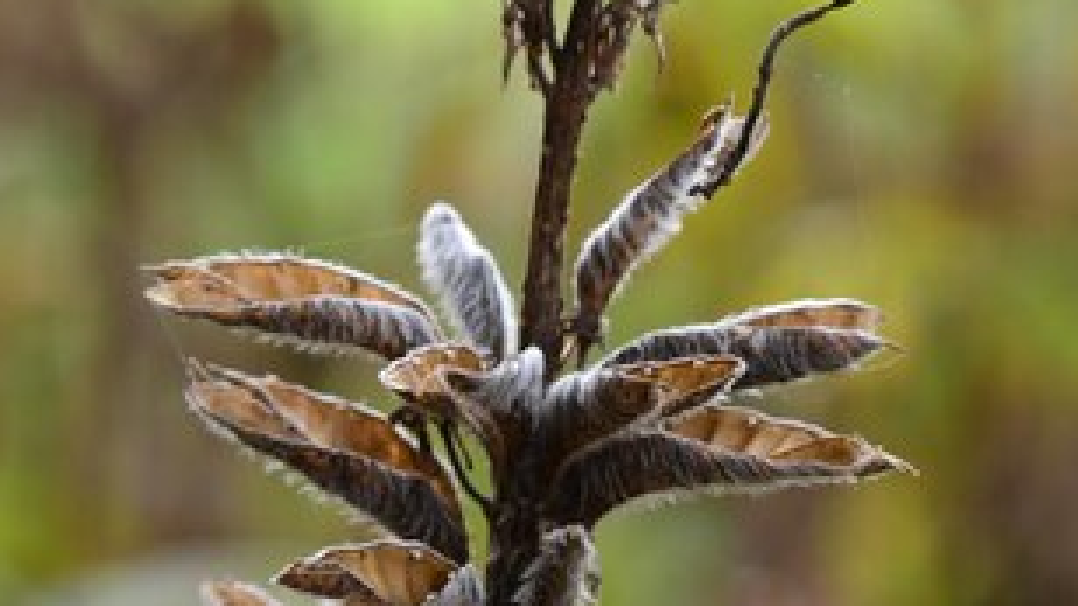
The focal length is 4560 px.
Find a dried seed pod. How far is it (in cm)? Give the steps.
Pixel: (712, 460)
Edges: (558, 478), (901, 460)
Apparent span = √((901 - 558)² + (478 - 460)²) = 343 px
Physical span ≈ 3.7 cm
Depth = focal length · physical span / apparent span = 4560 · 3.7 / 343 = 49.2 cm
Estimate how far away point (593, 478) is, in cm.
48.9
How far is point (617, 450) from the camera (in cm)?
48.8
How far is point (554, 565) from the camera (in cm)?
48.1
